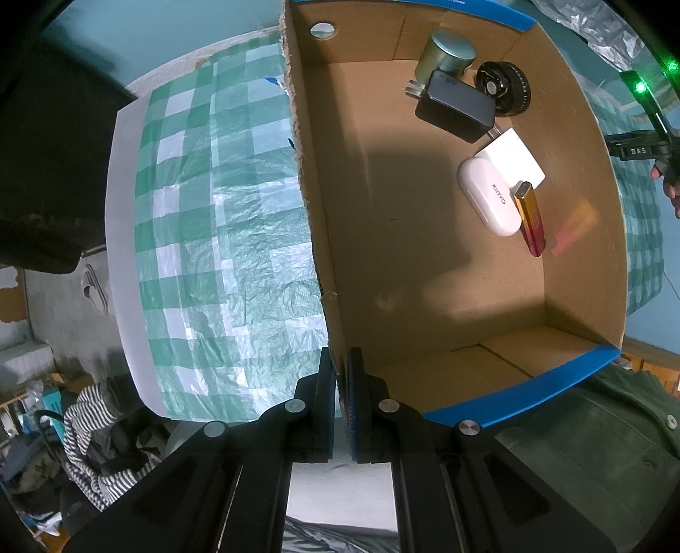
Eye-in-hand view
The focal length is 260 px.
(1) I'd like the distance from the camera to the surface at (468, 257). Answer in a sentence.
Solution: The camera is separated from the surface at (468, 257) by 208 mm.
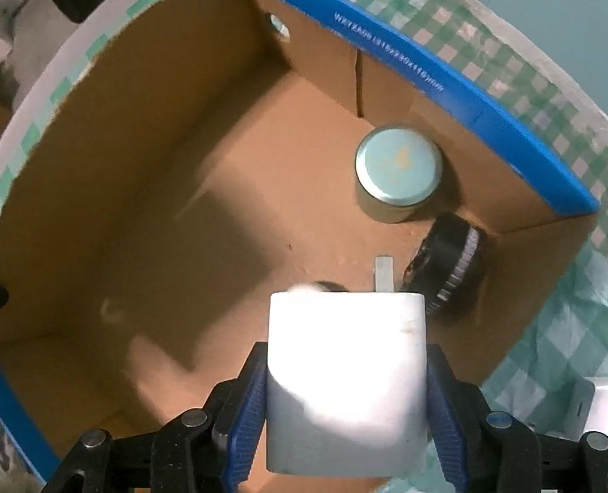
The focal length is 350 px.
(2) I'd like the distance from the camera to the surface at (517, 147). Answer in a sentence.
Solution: The camera is separated from the surface at (517, 147) by 116 mm.
